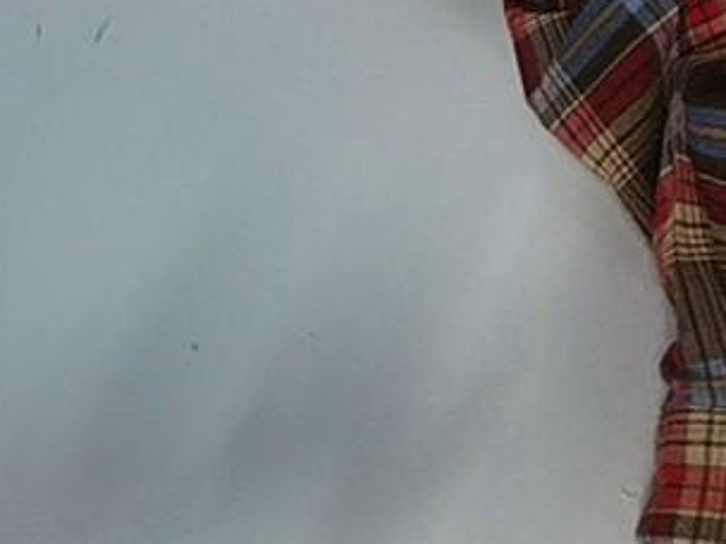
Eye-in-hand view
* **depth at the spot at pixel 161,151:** 18.8 in.
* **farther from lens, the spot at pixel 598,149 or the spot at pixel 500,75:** The spot at pixel 500,75.
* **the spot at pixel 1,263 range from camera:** 18.6 in.
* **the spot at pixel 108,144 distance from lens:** 19.4 in.
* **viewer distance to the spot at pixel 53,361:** 17.0 in.
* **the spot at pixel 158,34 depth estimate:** 20.6 in.
